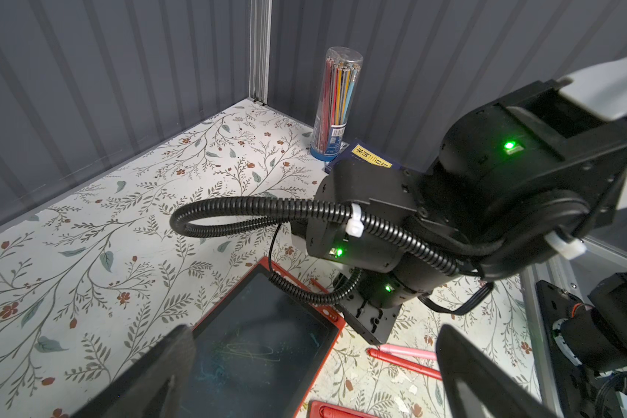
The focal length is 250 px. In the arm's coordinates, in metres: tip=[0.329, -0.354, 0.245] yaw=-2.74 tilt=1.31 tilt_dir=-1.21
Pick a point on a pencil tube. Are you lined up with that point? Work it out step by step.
Pencil tube: pixel (343, 60)
Spot straight below the gripper: below the image
Error right in the image ≈ 0.060 m
Error up in the image ≈ 0.437 m
Image right, in the arm's axes = (cos(yaw), sin(yaw)) = (cos(-2.74), sin(-2.74)) = (-0.920, -0.391)
Image up, in the arm's axes = (-sin(yaw), cos(yaw)) = (0.391, -0.920)
Move = error right × image right + error up × image up = 0.060 × (-0.920, -0.391) + 0.437 × (0.391, -0.920) = (0.116, -0.425) m
New position = tip + move = (0.329, -0.354) + (0.116, -0.425) = (0.445, -0.779) m
Length of the move = √(0.116² + (-0.425)²) = 0.441 m
Lined up (within 0.02 m)? 0.441 ≥ 0.02, so no
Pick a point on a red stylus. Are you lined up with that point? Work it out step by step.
Red stylus: pixel (407, 364)
Spot straight below the gripper: below the image
Error right in the image ≈ 0.153 m
Error up in the image ≈ 0.060 m
Image right, in the arm's axes = (cos(yaw), sin(yaw)) = (cos(-2.74), sin(-2.74)) = (-0.920, -0.391)
Image up, in the arm's axes = (-sin(yaw), cos(yaw)) = (0.391, -0.920)
Move = error right × image right + error up × image up = 0.153 × (-0.920, -0.391) + 0.060 × (0.391, -0.920) = (-0.117, -0.115) m
New position = tip + move = (0.329, -0.354) + (-0.117, -0.115) = (0.212, -0.469) m
Length of the move = √((-0.117)² + (-0.115)²) = 0.164 m
Lined up (within 0.02 m)? 0.164 ≥ 0.02, so no
